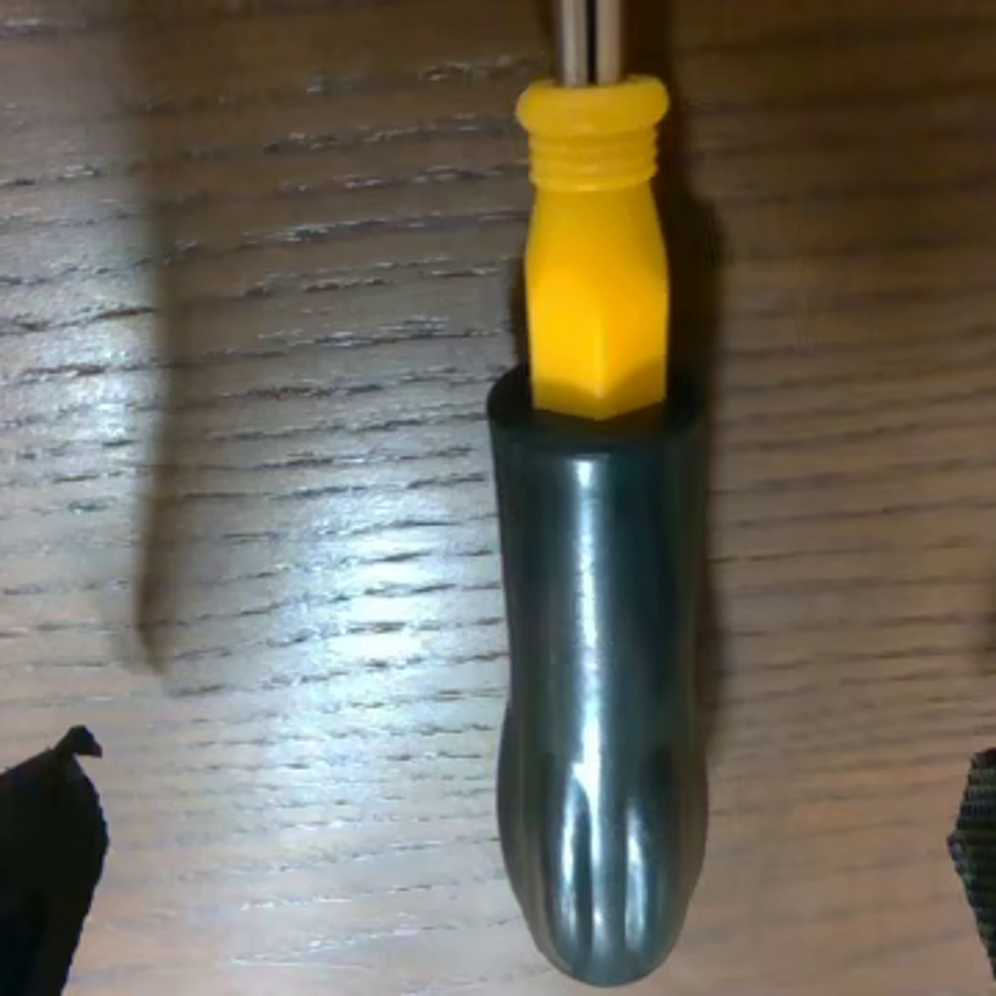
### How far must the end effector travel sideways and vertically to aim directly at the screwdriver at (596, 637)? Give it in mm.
right by 7 millimeters and up by 26 millimeters

